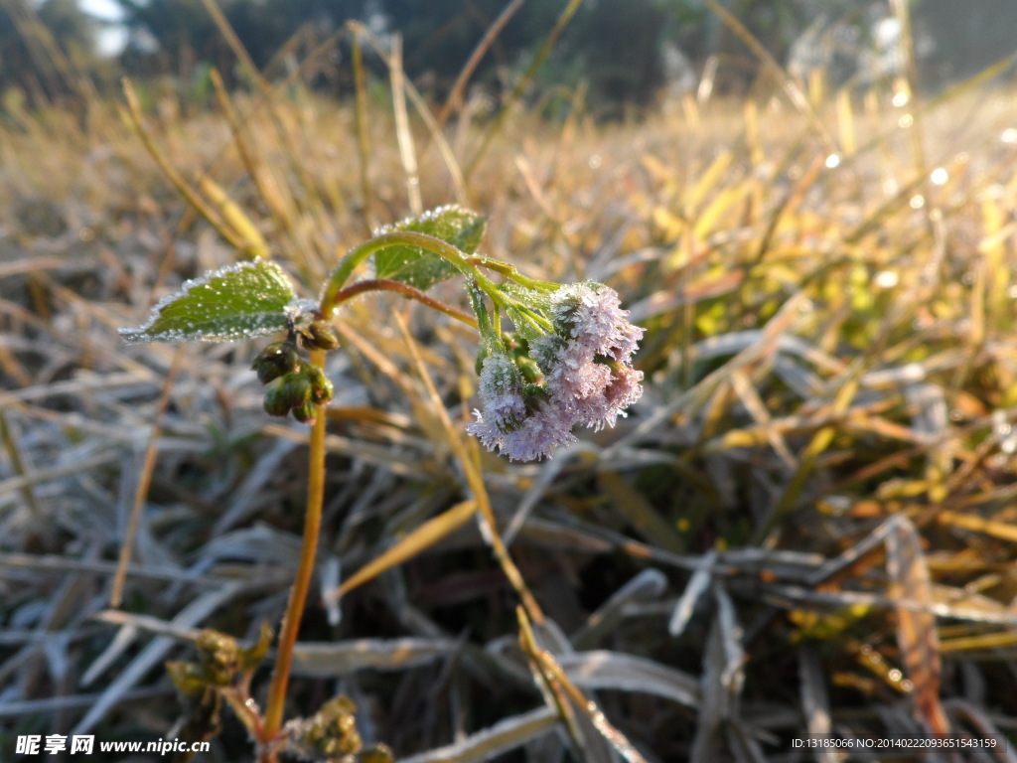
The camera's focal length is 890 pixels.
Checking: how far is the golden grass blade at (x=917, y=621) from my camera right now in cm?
16.2 cm.
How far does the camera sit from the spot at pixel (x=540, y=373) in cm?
9.0 cm.
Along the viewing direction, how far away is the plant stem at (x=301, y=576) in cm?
11.1 cm.
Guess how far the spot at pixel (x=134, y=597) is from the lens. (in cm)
18.9 cm.
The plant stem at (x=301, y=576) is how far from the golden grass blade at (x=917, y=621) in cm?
11.4 cm.
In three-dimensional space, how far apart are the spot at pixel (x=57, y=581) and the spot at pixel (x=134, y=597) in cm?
2.8 cm.
